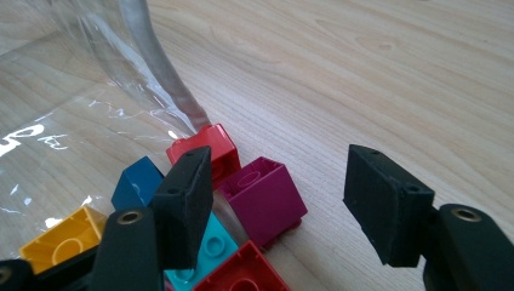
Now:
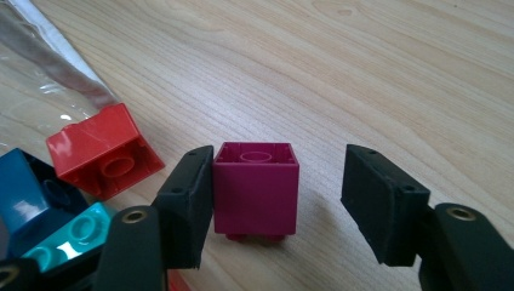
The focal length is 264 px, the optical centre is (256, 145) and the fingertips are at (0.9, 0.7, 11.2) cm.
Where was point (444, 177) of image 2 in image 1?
[480, 190]
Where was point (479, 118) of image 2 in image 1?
[512, 140]
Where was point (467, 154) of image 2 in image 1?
[501, 171]
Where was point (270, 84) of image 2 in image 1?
[325, 108]
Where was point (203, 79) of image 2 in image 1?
[268, 103]
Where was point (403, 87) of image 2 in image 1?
[440, 113]
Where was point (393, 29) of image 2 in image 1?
[429, 62]
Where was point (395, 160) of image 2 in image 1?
[436, 175]
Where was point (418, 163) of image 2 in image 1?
[457, 178]
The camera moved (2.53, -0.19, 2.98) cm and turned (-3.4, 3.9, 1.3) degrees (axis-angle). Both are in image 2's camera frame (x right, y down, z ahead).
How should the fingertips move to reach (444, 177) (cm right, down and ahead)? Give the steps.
Same point in image 1: (480, 190)
Lens distortion: small
Without the rotation = (480, 190) rotated by (3.4, -3.9, -1.3) degrees = (450, 168)
Parallax in y = 168 - 177 = -9 px, too small to triangulate
Estimated depth ≈ 12.3 cm
Right of the camera = (x - centre x) × depth / focal length = (444 - 256) × 12.3 / 264 = 8.8 cm
Down from the camera = (y - centre y) × depth / focal length = (177 - 145) × 12.3 / 264 = 1.5 cm
From the fingertips = (right, down, depth) - fingertips = (8.8, 1.5, 12.3) - (0.9, 0.7, 11.2) = (7.9, 0.8, 1.1) cm
If I closed now, would that point be between the fingertips? no
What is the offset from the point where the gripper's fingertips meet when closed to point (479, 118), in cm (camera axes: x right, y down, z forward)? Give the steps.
Same point in image 1: (512, 140)
Lens distortion: small
Without the rotation = (512, 140) rotated by (3.4, -3.9, -1.3) degrees = (480, 120)
Parallax in y = 120 - 118 = 2 px, too small to triangulate
Estimated depth ≈ 13.8 cm
Right of the camera ≈ 11.8 cm
Down from the camera ≈ -1.5 cm
From the fingertips = (right, down, depth) - fingertips = (11.8, -1.5, 13.8) - (0.9, 0.7, 11.2) = (10.9, -2.2, 2.6) cm
If I closed now, would that point be between the fingertips? no
